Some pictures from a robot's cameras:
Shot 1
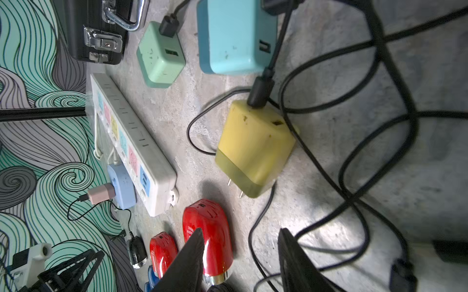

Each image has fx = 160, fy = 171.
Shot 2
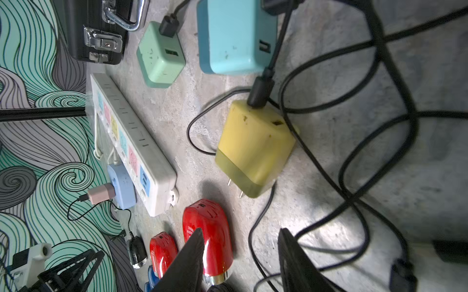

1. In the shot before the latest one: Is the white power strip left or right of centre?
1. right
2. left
2.
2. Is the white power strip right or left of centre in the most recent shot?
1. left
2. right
1.
